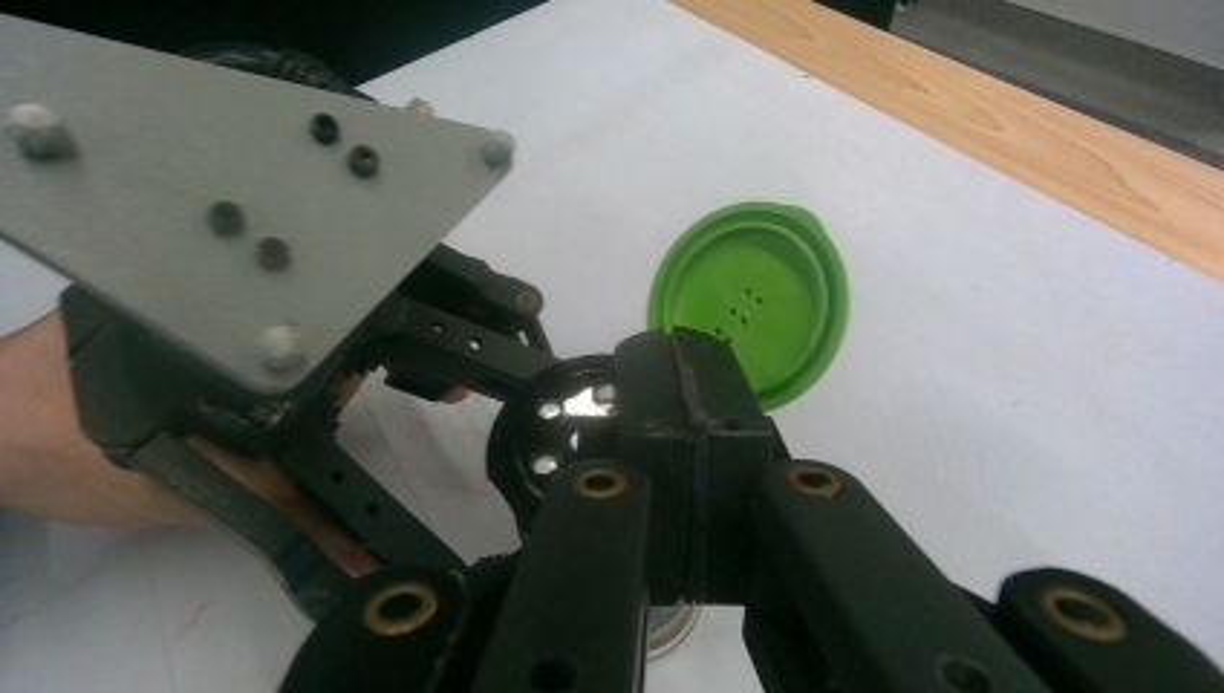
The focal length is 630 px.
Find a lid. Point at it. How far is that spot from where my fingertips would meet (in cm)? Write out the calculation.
Where the fingertips would meet: at (660, 382), depth: about 11.2 cm
Lid: at (749, 287), depth: about 11.9 cm
Forward = object depth - fingertip depth = 11.9 - 11.2 = 0.7 cm
Right of the fingertips: about 1.7 cm
Down from the fingertips: about -1.8 cm
Total distance = sqrt(forward^2 + right^2 + down^2) = sqrt(0.7^2 + 1.7^2 + (-1.8)^2) = 2.6 cm
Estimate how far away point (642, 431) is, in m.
0.074
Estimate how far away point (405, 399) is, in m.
0.253
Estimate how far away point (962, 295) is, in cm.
25.3
